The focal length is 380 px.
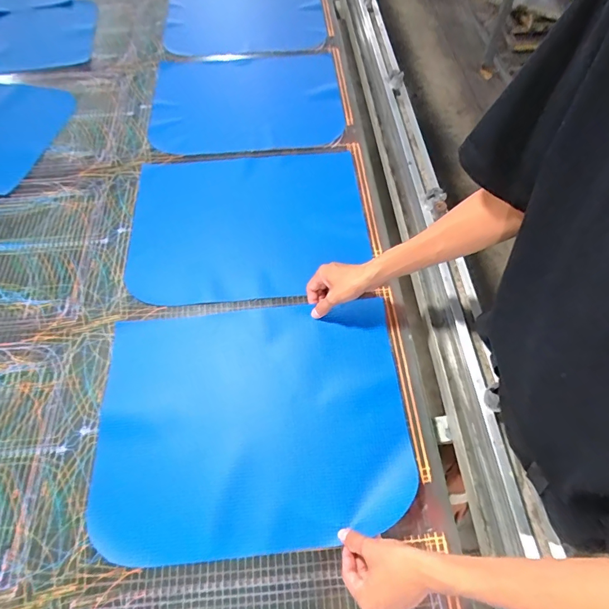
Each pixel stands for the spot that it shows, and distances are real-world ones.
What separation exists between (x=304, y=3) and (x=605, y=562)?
1.551 metres

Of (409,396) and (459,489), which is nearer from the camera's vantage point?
(409,396)

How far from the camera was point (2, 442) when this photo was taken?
600 mm

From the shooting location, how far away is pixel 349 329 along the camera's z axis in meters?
0.673

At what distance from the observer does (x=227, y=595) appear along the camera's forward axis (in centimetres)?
50.2

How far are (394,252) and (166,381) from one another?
0.422m

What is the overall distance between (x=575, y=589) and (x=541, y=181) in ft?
1.171

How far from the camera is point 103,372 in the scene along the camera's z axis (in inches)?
25.57

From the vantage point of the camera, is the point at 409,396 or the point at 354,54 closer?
the point at 409,396

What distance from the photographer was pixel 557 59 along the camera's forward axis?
1.060 feet

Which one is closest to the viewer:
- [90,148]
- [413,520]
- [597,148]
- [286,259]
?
[597,148]

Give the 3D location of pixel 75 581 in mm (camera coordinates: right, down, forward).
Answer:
(-305, 369, 512)

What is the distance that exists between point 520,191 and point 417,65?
2.428 meters

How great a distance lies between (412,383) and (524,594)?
322mm

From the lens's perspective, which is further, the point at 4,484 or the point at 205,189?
the point at 205,189

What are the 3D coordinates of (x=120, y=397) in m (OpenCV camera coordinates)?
(-0.303, 0.152, 0.631)

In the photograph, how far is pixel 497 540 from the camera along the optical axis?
52.0 cm

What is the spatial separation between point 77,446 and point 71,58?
122.6 cm

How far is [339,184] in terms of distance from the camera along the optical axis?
86.6 cm

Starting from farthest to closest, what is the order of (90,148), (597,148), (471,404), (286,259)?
(90,148) > (286,259) > (471,404) > (597,148)

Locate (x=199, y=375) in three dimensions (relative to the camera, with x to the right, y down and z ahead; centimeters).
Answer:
(-17.5, 11.8, 64.0)

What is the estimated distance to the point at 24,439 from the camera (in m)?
0.604

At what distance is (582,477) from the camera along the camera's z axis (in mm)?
340
